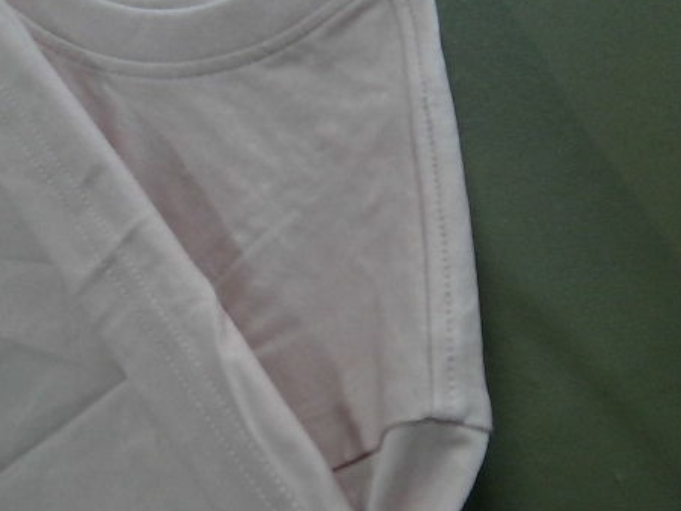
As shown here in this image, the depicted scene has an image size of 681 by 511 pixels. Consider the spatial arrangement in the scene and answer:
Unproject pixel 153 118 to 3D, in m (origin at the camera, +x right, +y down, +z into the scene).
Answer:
(-0.061, -0.045, 0.227)

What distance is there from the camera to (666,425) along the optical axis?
8.00 inches

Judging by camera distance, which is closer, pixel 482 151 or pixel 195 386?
pixel 195 386

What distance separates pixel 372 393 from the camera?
19.8cm

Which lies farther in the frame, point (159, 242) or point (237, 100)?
point (237, 100)

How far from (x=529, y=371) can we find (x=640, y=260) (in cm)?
4.5

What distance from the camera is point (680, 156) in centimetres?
20.5

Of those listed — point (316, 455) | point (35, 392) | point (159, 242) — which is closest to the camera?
point (316, 455)

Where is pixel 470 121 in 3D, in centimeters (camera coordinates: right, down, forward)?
(3.8, -4.0, 20.9)

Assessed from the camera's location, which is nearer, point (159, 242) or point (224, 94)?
point (159, 242)

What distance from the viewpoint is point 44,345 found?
0.222 m

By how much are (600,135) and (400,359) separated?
8.8cm

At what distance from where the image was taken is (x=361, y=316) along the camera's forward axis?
0.675ft

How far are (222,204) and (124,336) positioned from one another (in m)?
0.052

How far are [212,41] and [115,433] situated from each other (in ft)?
0.418

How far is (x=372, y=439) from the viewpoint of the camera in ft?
0.642

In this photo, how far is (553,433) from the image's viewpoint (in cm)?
20.6

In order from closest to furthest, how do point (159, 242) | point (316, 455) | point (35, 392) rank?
point (316, 455) → point (159, 242) → point (35, 392)

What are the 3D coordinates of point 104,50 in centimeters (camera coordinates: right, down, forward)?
(-7.8, -6.8, 22.9)

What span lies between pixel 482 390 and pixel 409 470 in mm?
28

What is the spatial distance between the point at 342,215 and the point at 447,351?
0.055 metres

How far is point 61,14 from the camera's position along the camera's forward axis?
9.17 inches

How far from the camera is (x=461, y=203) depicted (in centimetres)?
20.2
